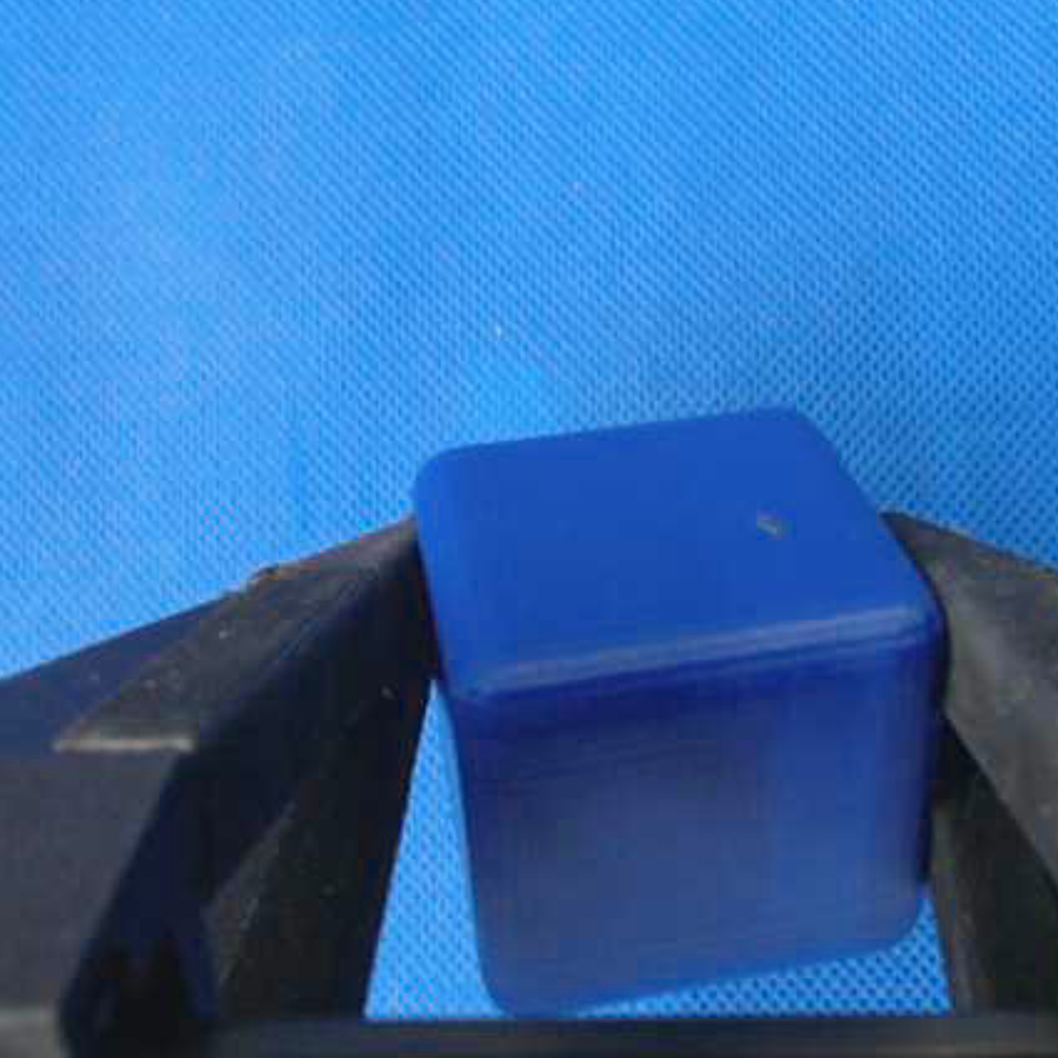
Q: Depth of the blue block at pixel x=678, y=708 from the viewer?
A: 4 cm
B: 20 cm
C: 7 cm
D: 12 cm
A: D
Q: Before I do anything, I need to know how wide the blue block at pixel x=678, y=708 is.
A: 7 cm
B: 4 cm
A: B
